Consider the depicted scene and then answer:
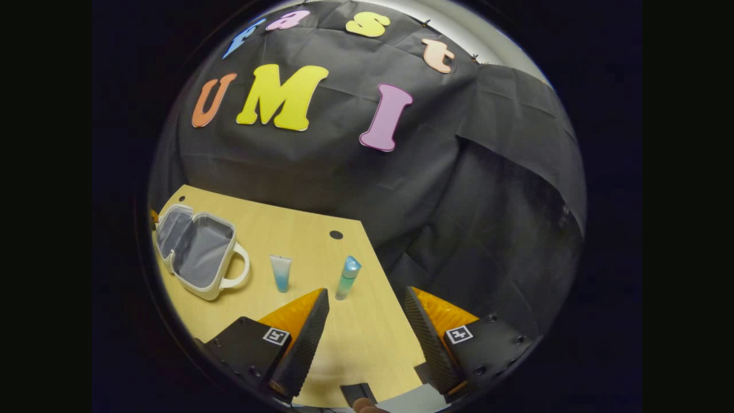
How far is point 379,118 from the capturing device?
23.76 inches

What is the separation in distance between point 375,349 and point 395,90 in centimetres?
93.4

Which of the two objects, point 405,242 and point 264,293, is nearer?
point 264,293

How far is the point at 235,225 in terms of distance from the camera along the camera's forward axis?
1.791 feet

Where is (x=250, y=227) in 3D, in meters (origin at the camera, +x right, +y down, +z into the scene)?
(-0.384, 0.013, 0.566)

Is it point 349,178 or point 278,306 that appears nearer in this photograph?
point 278,306

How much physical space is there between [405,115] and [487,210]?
0.567 meters

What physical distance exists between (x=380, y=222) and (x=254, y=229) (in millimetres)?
571

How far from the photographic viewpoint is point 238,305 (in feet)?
1.031

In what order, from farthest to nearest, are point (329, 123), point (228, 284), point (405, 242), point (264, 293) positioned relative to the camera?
point (405, 242) > point (329, 123) > point (264, 293) > point (228, 284)

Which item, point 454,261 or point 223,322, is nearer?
point 223,322

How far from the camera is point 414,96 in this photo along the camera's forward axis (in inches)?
22.66

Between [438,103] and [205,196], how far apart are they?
112.3 centimetres

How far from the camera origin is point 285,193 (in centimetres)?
72.2

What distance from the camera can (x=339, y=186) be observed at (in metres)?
0.756

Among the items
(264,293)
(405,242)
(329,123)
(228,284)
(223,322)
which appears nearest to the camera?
(223,322)

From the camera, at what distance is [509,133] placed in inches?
21.17

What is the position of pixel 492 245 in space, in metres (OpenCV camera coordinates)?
(0.551, 0.102, 0.663)

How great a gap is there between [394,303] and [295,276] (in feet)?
0.969

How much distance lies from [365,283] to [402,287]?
1.943 ft

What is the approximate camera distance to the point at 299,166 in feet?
2.176

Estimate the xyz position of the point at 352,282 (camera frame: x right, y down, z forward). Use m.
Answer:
(-0.023, 0.150, 0.410)

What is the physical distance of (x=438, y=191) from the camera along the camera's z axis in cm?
87.3
